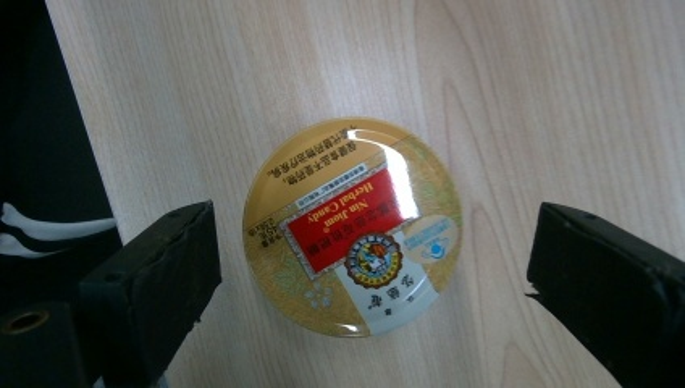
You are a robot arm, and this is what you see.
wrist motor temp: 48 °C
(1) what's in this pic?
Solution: A round gold tin of Nin Jiom Herbal Candy sits on a light wood-grain surface between two black gripper fingers.
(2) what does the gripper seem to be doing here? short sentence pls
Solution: It seems to be lining up to grasp the round tin.
(3) Guess how far the round gold candy tin at (353, 225) is from the lens.
Solution: around 110 mm
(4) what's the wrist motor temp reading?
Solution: 48 °C
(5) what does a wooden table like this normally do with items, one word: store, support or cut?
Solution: Support
